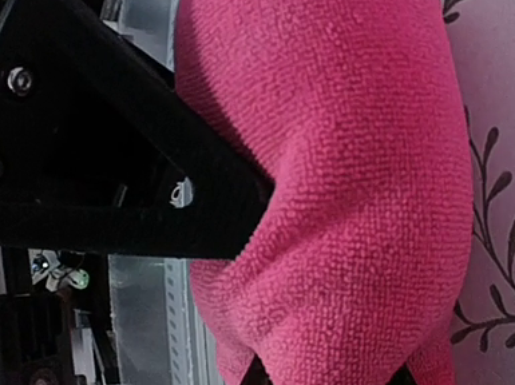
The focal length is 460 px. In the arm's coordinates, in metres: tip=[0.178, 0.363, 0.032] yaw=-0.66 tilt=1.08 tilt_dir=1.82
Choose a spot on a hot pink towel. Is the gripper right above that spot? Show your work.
Hot pink towel: at (313, 58)
Going straight down, the gripper lands at: (423, 337)
Offset right in the image ≈ 0.017 m, ignoring height (the point only appears left of the landing spot because of the viewpoint)
Offset up in the image ≈ 0.063 m
Image right, in the arm's axes = (cos(yaw), sin(yaw)) = (cos(-0.66), sin(-0.66)) = (0.790, -0.613)
Image up, in the arm's axes = (-sin(yaw), cos(yaw)) = (0.613, 0.790)
Move = offset right × image right + offset up × image up = 0.017 × (0.790, -0.613) + 0.063 × (0.613, 0.790) = (0.052, 0.039) m
Goal = tip + move = (0.178, 0.363) + (0.052, 0.039) = (0.230, 0.402) m
Distance to move = √(0.052² + 0.039²) = 0.065 m
Lined up (within 0.02 m)? 0.065 ≥ 0.02, so no
